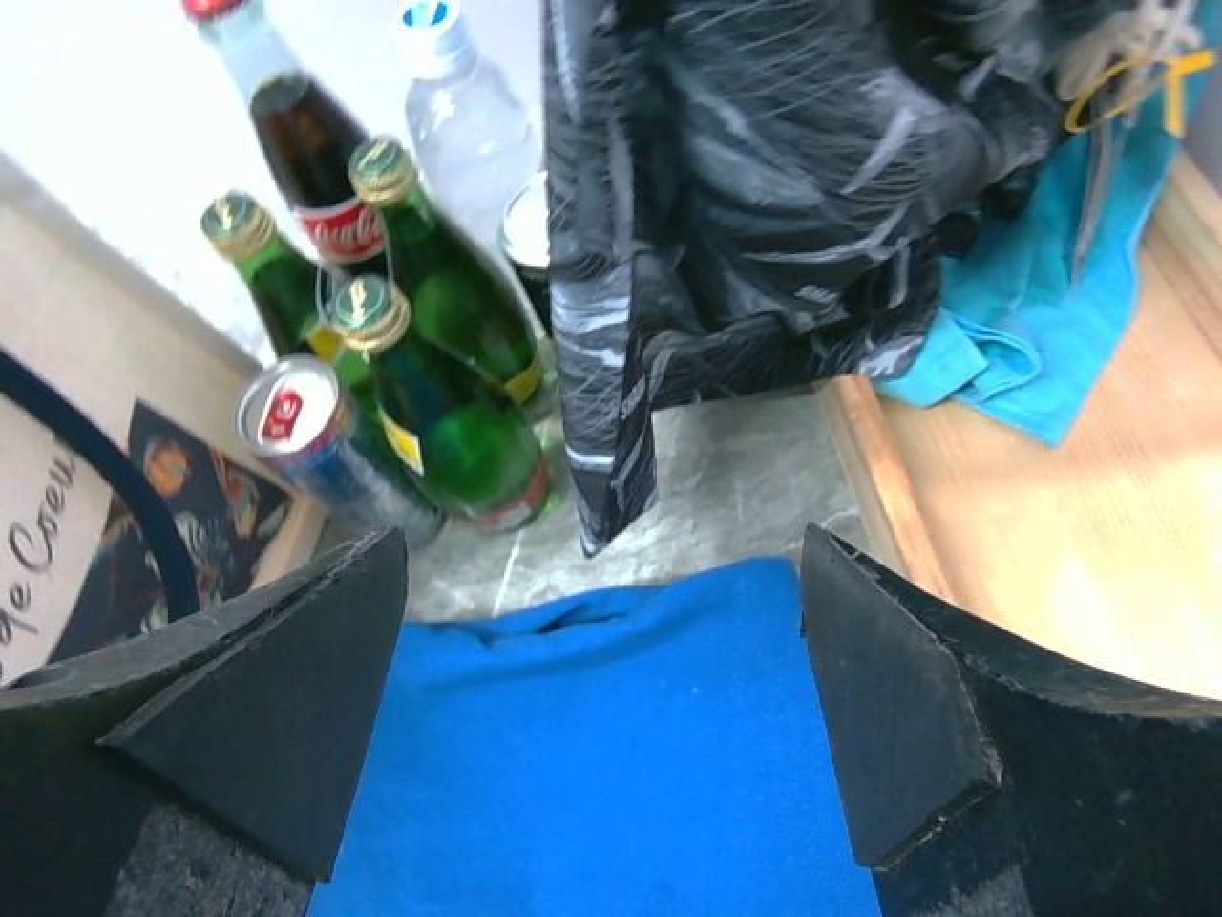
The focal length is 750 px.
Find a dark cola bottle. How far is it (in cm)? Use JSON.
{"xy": [308, 132], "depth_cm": 35.1}
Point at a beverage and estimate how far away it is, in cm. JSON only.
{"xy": [287, 285], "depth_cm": 35.4}
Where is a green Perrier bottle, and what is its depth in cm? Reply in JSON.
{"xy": [468, 447], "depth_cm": 35.9}
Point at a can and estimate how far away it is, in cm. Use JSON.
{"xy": [302, 425], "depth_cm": 33.5}
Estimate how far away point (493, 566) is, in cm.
43.4
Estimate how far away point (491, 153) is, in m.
0.375
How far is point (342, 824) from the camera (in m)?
0.118
